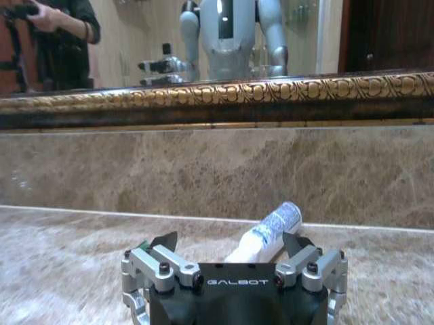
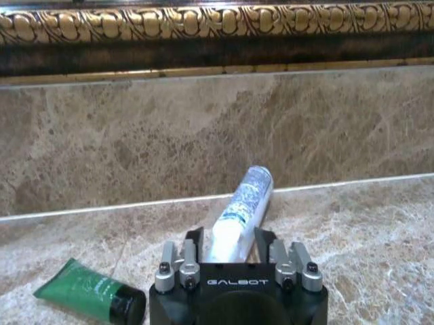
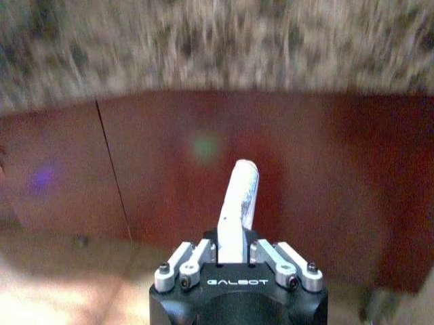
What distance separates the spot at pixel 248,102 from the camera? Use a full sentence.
In camera coordinates, the spot at pixel 248,102 has a depth of 0.416 m.
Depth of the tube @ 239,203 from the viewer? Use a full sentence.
The tube @ 239,203 is at a depth of 0.227 m.
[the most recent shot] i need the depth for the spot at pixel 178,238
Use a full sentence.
The spot at pixel 178,238 has a depth from the camera of 0.621 m.
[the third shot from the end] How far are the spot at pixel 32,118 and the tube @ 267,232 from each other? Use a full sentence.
The real-world distance between the spot at pixel 32,118 and the tube @ 267,232 is approximately 0.476 m.
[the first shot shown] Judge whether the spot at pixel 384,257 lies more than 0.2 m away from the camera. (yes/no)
yes
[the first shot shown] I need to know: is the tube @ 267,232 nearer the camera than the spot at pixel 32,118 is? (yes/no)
yes
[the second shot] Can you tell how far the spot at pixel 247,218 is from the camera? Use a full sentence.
From where the picture was taken, the spot at pixel 247,218 is about 0.224 m away.
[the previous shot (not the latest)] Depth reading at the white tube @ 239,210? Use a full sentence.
Along the camera's viewing axis, the white tube @ 239,210 is 0.230 m out.
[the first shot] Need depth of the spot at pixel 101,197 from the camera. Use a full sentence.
The scene depth at the spot at pixel 101,197 is 0.437 m.
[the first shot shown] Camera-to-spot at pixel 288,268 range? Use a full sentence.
The spot at pixel 288,268 lies at roughly 0.126 m from the camera.
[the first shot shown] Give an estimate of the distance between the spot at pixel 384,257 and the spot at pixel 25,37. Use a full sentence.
Measured in 3D, the distance from the spot at pixel 384,257 to the spot at pixel 25,37 is 1.739 m.
